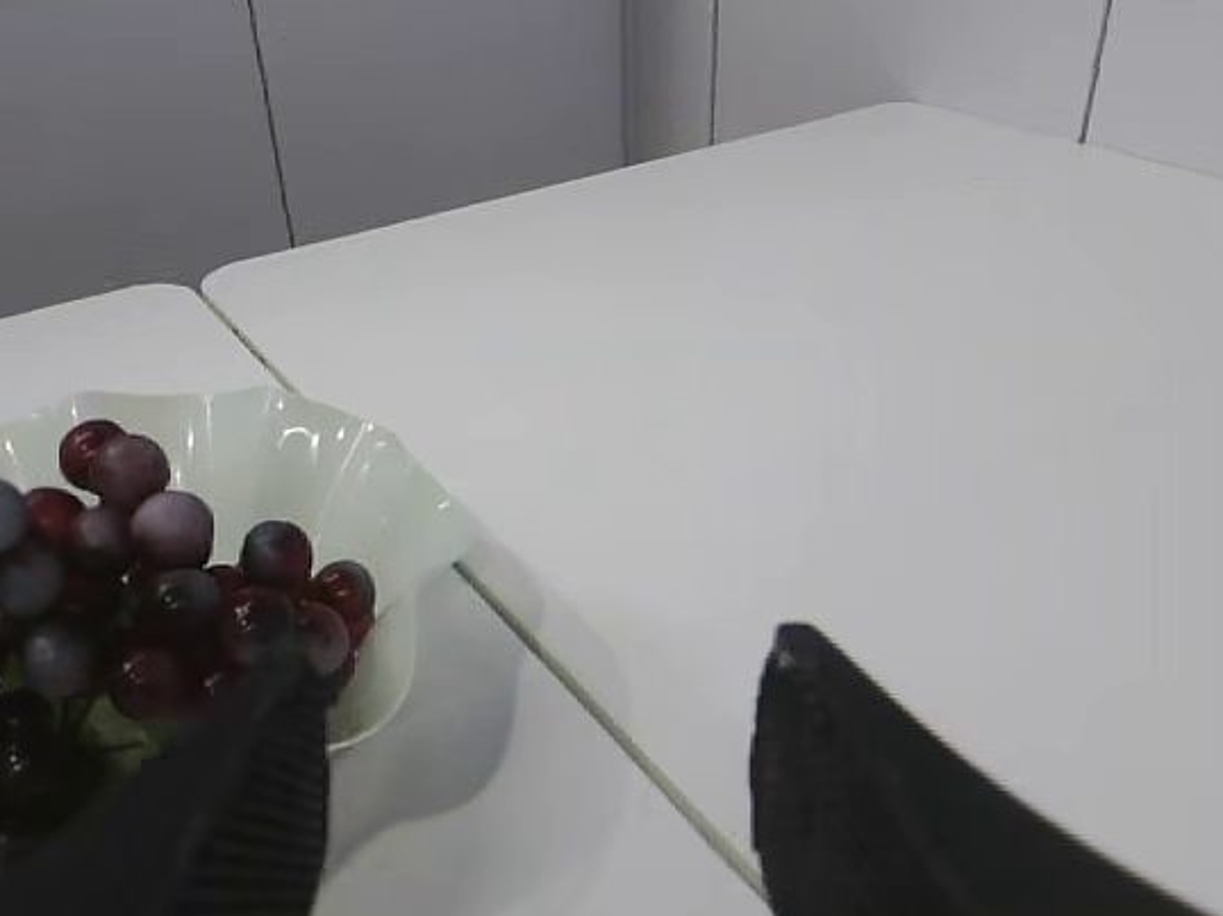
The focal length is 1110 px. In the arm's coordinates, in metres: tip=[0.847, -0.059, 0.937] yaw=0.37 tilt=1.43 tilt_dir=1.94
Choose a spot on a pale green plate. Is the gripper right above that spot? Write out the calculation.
Pale green plate: pixel (362, 494)
Going straight down, the gripper lands: below the image
Error right in the image ≈ -0.052 m
Error up in the image ≈ 0.220 m
Image right, in the arm's axes = (cos(yaw), sin(yaw)) = (cos(0.37), sin(0.37)) = (0.932, 0.362)
Image up, in the arm's axes = (-sin(yaw), cos(yaw)) = (-0.362, 0.932)
Move = error right × image right + error up × image up = -0.052 × (0.932, 0.362) + 0.220 × (-0.362, 0.932) = (-0.128, 0.186) m
New position = tip + move = (0.847, -0.059) + (-0.128, 0.186) = (0.719, 0.127) m
Distance to move = √((-0.128)² + 0.186²) = 0.226 m
Lined up (within 0.02 m)? 0.226 ≥ 0.02, so no
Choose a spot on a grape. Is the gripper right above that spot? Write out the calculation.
Grape: pixel (42, 583)
Going straight down, the gripper lands: below the image
Error right in the image ≈ -0.113 m
Error up in the image ≈ 0.122 m
Image right, in the arm's axes = (cos(yaw), sin(yaw)) = (cos(0.37), sin(0.37)) = (0.932, 0.362)
Image up, in the arm's axes = (-sin(yaw), cos(yaw)) = (-0.362, 0.932)
Move = error right × image right + error up × image up = -0.113 × (0.932, 0.362) + 0.122 × (-0.362, 0.932) = (-0.149, 0.073) m
New position = tip + move = (0.847, -0.059) + (-0.149, 0.073) = (0.698, 0.014) m
Distance to move = √((-0.149)² + 0.073²) = 0.166 m
Lined up (within 0.02 m)? 0.166 ≥ 0.02, so no
